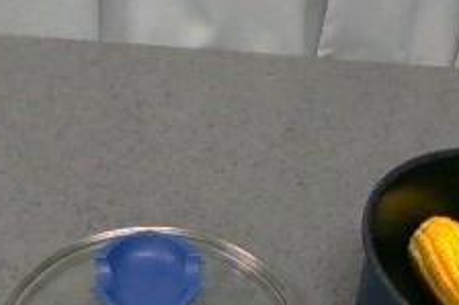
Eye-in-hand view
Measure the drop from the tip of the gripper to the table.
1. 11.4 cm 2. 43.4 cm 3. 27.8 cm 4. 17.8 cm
3
